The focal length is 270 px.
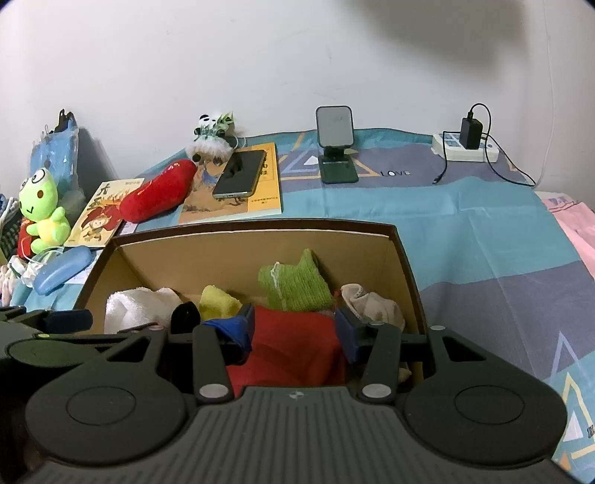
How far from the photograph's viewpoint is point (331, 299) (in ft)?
0.832

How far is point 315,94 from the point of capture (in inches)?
20.98

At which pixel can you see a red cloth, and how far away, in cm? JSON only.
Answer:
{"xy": [294, 350], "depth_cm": 18.2}

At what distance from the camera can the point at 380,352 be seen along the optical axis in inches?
2.86

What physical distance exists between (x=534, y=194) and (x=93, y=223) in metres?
0.937

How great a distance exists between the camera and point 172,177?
0.474 meters

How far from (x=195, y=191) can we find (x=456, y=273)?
0.465 meters

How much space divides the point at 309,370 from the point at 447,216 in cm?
34.8

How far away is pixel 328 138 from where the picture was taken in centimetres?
48.9

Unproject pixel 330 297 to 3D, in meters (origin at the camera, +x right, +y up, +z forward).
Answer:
(0.030, -0.051, 0.254)

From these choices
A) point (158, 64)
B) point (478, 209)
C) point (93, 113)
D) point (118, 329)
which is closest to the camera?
point (118, 329)

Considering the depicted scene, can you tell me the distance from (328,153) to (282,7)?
1.069ft

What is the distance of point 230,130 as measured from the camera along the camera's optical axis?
0.571 m

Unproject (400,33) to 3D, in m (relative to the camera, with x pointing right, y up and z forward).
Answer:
(0.209, 0.427, 0.421)

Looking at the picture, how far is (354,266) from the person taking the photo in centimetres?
28.9

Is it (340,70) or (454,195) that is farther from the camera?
(340,70)

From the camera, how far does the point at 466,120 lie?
0.479 metres

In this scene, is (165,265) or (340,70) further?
(340,70)
